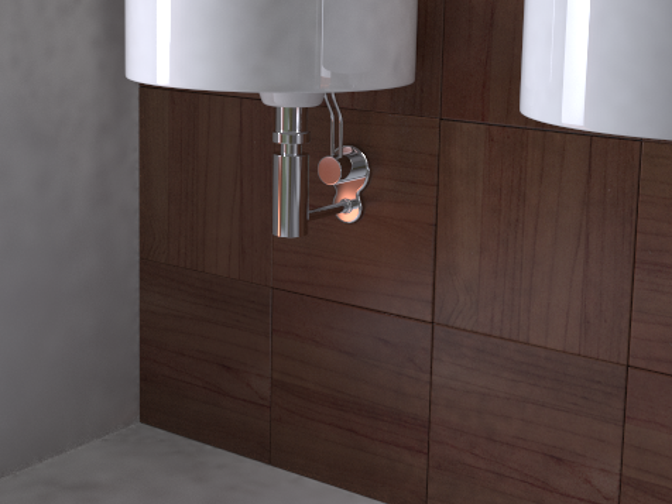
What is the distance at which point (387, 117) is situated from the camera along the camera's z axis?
1.93 metres

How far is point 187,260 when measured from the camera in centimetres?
223

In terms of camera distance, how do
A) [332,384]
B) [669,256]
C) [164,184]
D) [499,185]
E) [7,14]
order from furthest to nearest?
[164,184] > [332,384] > [7,14] > [499,185] > [669,256]

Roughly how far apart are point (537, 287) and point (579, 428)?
210 mm

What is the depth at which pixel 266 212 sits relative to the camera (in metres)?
2.11

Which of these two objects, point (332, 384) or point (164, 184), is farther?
point (164, 184)

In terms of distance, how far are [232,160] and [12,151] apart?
1.21 feet

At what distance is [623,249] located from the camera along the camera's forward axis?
68.7 inches

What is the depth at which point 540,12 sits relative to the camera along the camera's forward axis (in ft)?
4.44

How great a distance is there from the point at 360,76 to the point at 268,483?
2.66 ft

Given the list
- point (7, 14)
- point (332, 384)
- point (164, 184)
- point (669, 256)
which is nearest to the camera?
point (669, 256)

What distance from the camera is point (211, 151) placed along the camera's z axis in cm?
216

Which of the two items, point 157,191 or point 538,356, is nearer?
point 538,356

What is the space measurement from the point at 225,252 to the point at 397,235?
363 mm

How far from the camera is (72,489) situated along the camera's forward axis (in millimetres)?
2088

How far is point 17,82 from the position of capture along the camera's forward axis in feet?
6.57

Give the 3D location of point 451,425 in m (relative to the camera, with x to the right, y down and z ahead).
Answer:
(0.18, 0.27, 1.97)

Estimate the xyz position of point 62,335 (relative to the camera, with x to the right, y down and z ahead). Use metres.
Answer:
(-0.47, 0.14, 2.18)

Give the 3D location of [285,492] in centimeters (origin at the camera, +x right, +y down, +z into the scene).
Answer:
(-8, 39, 210)

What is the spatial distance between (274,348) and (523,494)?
0.49 metres

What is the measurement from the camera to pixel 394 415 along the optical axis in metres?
2.03

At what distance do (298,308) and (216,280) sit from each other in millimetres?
182

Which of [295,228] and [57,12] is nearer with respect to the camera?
[295,228]
